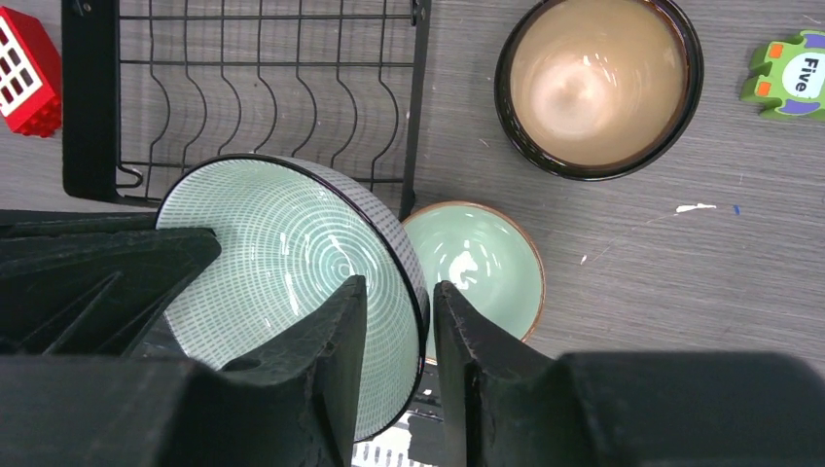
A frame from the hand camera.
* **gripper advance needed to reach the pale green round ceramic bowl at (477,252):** 12 cm
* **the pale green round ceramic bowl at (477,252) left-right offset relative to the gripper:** 6 cm right
